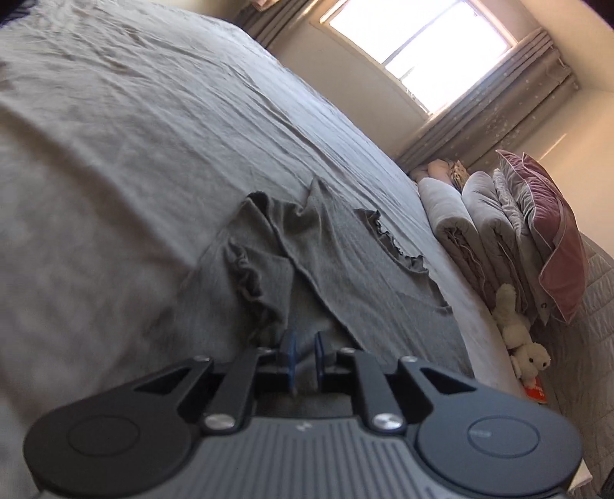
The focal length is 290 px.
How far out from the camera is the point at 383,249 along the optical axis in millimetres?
387

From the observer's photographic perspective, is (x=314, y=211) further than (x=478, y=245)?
No

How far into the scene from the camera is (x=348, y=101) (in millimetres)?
2189

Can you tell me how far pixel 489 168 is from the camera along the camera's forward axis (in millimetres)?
2140

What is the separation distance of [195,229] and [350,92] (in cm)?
254.8

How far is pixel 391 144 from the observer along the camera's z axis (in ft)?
7.55

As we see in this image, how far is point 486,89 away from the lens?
67.62 inches

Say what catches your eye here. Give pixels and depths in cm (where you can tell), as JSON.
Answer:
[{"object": "curtained window", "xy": [418, 42]}, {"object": "bed sheet", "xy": [115, 153], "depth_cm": 15.1}, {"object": "pink pillow", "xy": [548, 230]}, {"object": "white plush toy", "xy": [518, 334], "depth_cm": 67.0}]

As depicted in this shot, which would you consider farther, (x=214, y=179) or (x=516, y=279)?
(x=516, y=279)

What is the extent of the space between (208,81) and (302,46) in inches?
91.80

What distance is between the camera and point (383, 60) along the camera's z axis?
2.02 m

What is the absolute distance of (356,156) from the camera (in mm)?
726

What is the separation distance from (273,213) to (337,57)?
2.56m

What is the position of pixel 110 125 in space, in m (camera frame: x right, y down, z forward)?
(-0.146, -0.109, 0.160)

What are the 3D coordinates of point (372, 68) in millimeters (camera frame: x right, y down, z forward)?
(606, -1761, 2000)

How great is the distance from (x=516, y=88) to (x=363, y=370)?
2.96 metres

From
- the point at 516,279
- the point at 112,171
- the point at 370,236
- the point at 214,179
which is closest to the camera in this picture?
the point at 112,171

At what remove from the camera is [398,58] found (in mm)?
1993
